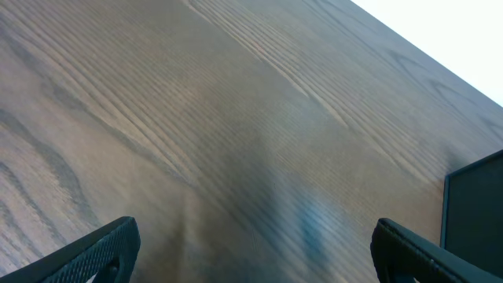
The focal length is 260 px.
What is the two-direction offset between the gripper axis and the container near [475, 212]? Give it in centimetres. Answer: Go 22.3 cm to the right and 10.4 cm down.
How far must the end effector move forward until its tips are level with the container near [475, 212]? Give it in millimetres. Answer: Approximately 127 mm.
